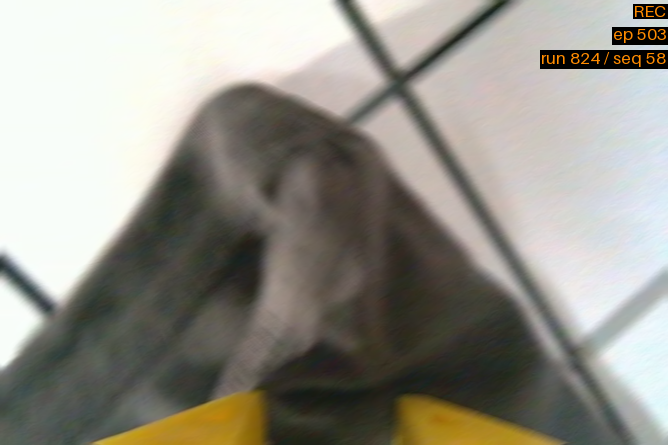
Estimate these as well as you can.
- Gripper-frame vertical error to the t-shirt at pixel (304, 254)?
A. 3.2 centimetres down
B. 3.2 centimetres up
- B.
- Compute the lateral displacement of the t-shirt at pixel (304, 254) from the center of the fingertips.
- 0.5 centimetres to the left.
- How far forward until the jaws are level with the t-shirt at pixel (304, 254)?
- 1.3 centimetres.
